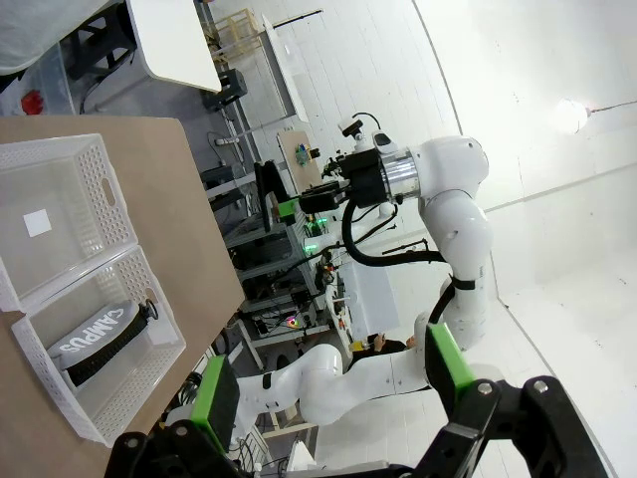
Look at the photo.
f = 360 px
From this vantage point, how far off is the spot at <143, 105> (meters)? approx. 2.260 m
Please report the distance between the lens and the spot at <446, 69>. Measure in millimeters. approx. 3468 mm
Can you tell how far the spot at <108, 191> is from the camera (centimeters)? approx. 61.9 cm
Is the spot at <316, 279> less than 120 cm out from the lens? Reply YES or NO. NO
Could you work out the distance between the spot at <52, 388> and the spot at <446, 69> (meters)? approx. 4.134 m
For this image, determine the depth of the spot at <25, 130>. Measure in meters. approx. 0.429 m
